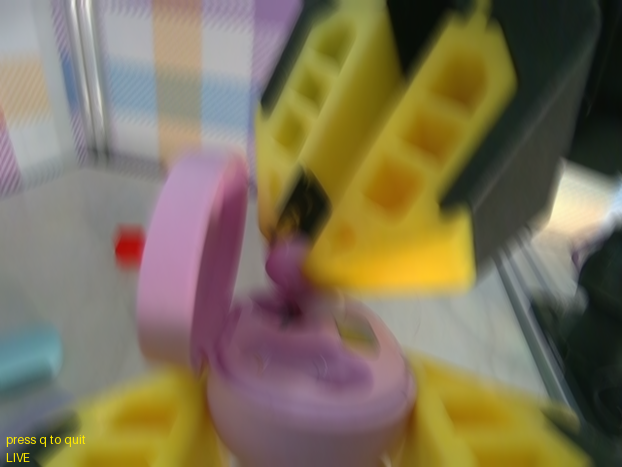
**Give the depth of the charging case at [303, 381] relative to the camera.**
The range from the camera to the charging case at [303, 381] is 0.062 m.

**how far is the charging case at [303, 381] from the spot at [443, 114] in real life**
In the real scene, the spot at [443, 114] and the charging case at [303, 381] are separated by 0.053 m, point to point.

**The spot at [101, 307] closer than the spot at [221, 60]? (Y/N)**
Y

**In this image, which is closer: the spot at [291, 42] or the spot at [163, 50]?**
In the depth comparison of the spot at [291, 42] and the spot at [163, 50], the closer one is the spot at [291, 42].

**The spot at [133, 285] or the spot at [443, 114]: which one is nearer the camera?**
Of the spot at [133, 285] and the spot at [443, 114], the lower depth value goes to the spot at [443, 114].

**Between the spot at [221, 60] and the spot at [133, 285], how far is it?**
A string stretched from the spot at [133, 285] to the spot at [221, 60] would measure 0.420 m.

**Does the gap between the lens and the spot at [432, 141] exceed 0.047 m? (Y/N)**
Y

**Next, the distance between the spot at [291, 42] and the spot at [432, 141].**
As the crow flies, the spot at [291, 42] to the spot at [432, 141] is 0.049 m.

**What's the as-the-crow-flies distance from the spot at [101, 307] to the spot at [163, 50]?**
The actual distance between the spot at [101, 307] and the spot at [163, 50] is close to 0.481 m.

